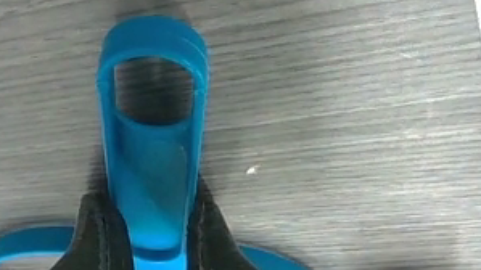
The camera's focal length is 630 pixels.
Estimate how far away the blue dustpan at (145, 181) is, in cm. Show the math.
True size ≈ 1.8 cm
Edges: (109, 178), (197, 186)
Apparent size = √((197 - 109)² + (186 - 178)²) = 88 px
Distance from the camera = focal length · true size / apparent size = 630 · 1.8 / 88 = 12.9 cm
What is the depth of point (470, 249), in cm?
15.2
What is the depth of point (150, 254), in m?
0.15
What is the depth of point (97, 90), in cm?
11.1
